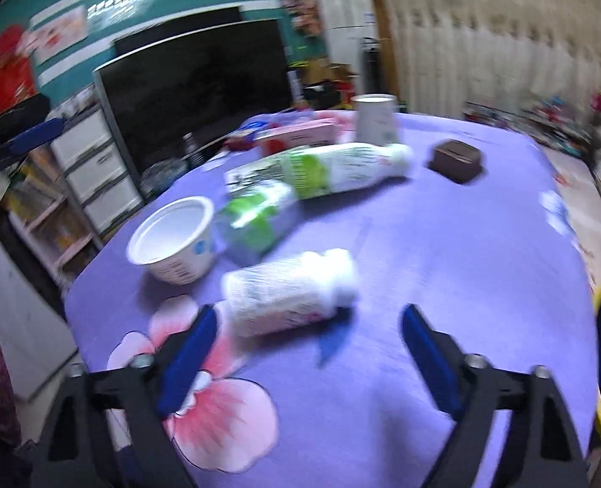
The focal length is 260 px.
The camera sees point (460, 113) at a depth of 204.6 centimetres.
The distance from the camera to point (497, 241) comes out to 18.9 centimetres.
Measured point to point, point (109, 120) and point (443, 294) are 166.7 centimetres apart.
Of the two, point (406, 406) and point (443, 294), the farther is point (443, 294).
Subtracting the depth of point (432, 420) from that of point (501, 116) gives 151.1 centimetres.
The distance from the camera to point (109, 120) is 106.3 centimetres.
